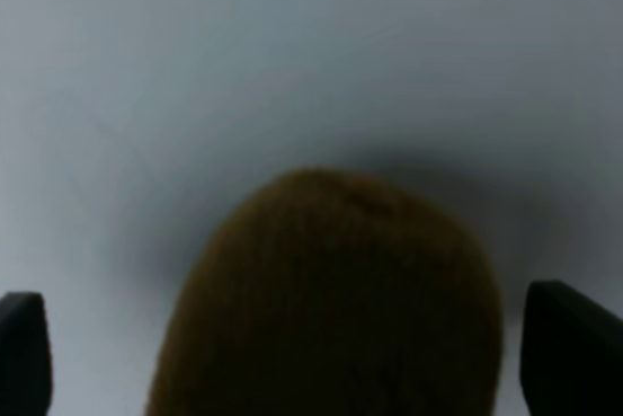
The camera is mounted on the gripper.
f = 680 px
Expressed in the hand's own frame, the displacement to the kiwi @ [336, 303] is 0.007 m to the right, 0.011 m up and 0.010 m back.
